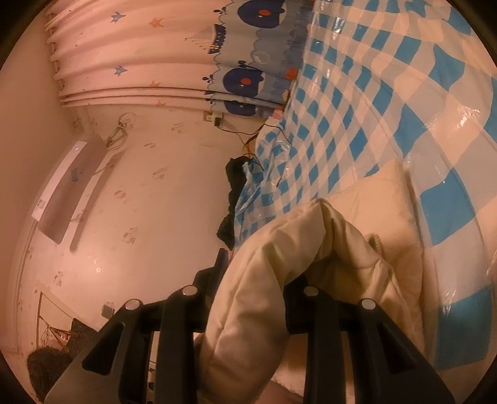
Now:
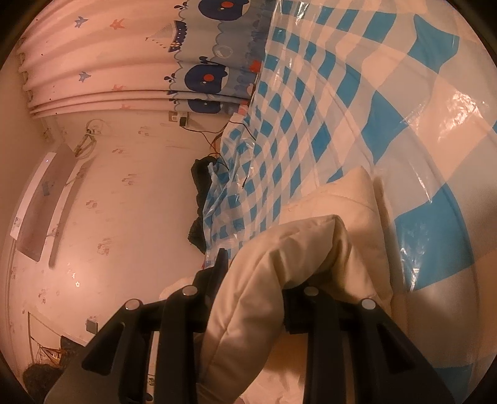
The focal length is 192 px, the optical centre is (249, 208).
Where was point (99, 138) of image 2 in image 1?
[131, 132]
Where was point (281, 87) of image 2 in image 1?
[318, 94]
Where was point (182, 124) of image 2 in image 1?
[217, 124]
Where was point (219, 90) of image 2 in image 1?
[256, 94]
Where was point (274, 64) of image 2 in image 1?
[312, 73]
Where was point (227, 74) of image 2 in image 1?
[263, 79]
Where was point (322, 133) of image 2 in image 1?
[359, 136]
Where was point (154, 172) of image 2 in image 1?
[186, 169]
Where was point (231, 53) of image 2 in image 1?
[268, 59]
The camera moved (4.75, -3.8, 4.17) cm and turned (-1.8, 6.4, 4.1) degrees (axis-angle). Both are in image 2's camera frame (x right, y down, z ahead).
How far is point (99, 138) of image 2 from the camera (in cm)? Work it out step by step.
Match in image 1: (131, 132)
Lens distortion: too large to triangulate
Estimated depth ≈ 126.7 cm
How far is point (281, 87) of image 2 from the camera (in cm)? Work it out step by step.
Match in image 1: (318, 94)
Lens distortion: too large to triangulate
Estimated depth ≈ 50.8 cm
